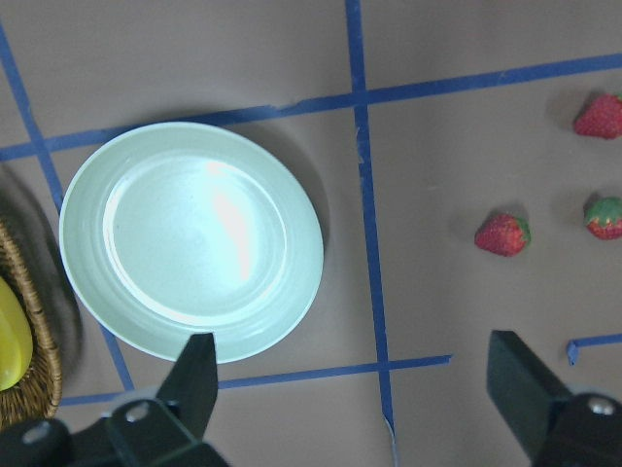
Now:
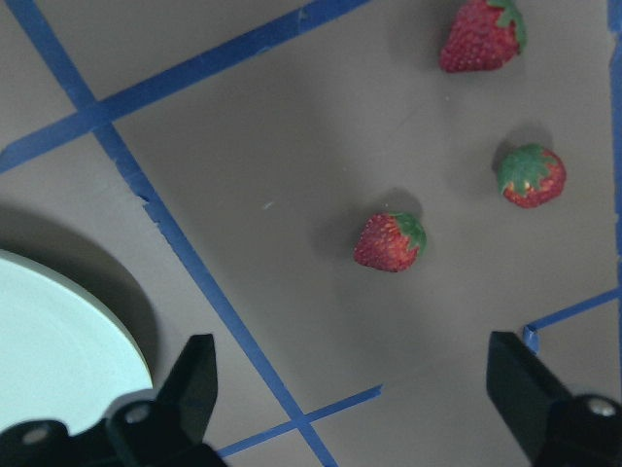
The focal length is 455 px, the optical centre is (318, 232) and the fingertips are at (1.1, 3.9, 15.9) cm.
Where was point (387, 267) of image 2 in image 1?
[501, 250]
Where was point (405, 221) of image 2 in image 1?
[522, 222]
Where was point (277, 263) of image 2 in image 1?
[421, 230]
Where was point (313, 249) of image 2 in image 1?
[449, 228]
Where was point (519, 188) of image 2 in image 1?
[602, 221]
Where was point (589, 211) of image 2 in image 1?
out of view
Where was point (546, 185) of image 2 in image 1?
[621, 223]
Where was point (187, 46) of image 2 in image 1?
[431, 73]
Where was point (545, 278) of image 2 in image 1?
[597, 304]
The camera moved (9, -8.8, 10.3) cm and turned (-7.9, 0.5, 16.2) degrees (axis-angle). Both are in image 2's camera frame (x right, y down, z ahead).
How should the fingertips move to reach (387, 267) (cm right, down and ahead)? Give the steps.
Same point in image 1: (501, 250)
Lens distortion: small
With the camera's turn undone = (501, 250) rotated by (7.9, -0.5, -16.2) degrees = (487, 136)
Shift in y = 136 - 267 = -131 px
Pixels from centre = 136 - 232 = -96 px
Depth = (focal length * move down - pixels from centre * move ahead) / shift = (455 * (-8.8) - (-96) * 10.3) / (-131) = (-4004 - (-988.8)) / (-131) = -3015.2 / (-131) = 23.0 cm
Right of the camera = (x - centre x) * depth / focal length = (387 - 318) * 23.0 / 455 = 3.5 cm
Down from the camera = (y - centre y) * depth / focal length = (267 - 232) * 23.0 / 455 = 1.8 cm
Offset = (right, down, depth) - fingertips = (3.5, 1.8, 23.0) - (1.1, 3.9, 15.9) = (2.4, -2.1, 7.1) cm
If I closed now, would that point be between the fingertips? no
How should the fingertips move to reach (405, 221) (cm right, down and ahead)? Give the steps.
Same point in image 1: (522, 222)
Lens distortion: small
With the camera's turn undone = (522, 222) rotated by (7.9, -0.5, -16.2) degrees = (502, 102)
Shift in y = 102 - 221 = -119 px
Pixels from centre = 102 - 232 = -130 px
Depth = (focal length * move down - pixels from centre * move ahead) / shift = (455 * (-8.8) - (-130) * 10.3) / (-119) = (-4004 - (-1339)) / (-119) = -2665 / (-119) = 22.4 cm
Right of the camera = (x - centre x) * depth / focal length = (405 - 318) * 22.4 / 455 = 4.3 cm
Down from the camera = (y - centre y) * depth / focal length = (221 - 232) * 22.4 / 455 = -0.5 cm
Offset = (right, down, depth) - fingertips = (4.3, -0.5, 22.4) - (1.1, 3.9, 15.9) = (3.2, -4.4, 6.5) cm
If I closed now, would that point be between the fingertips? no
